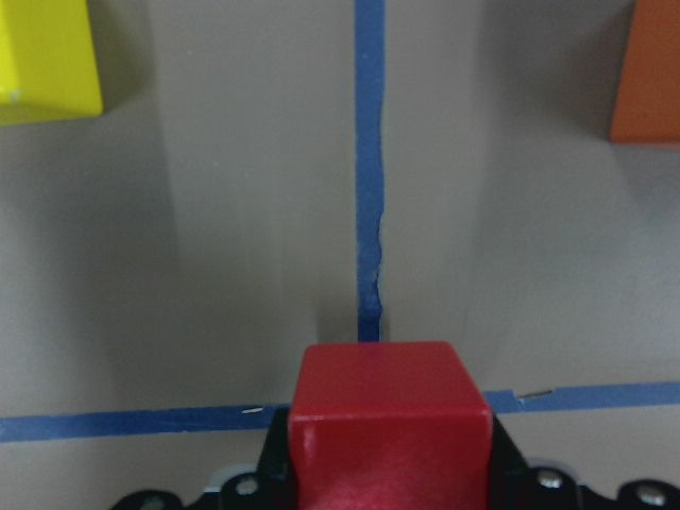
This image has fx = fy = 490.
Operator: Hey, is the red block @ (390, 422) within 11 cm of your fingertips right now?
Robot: Yes.
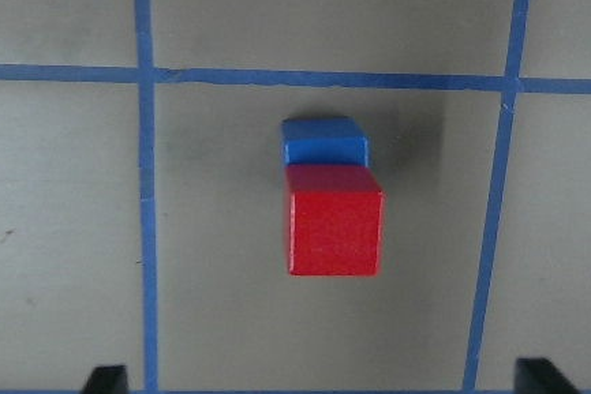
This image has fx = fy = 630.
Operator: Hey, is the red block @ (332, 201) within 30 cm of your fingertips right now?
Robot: Yes.
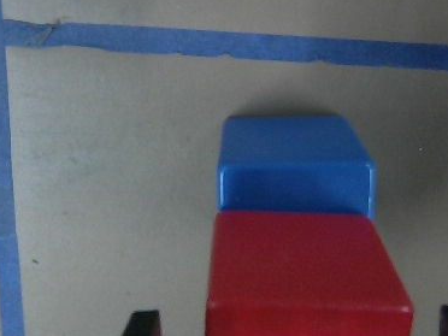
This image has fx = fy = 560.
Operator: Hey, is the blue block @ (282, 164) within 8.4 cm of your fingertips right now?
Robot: Yes.
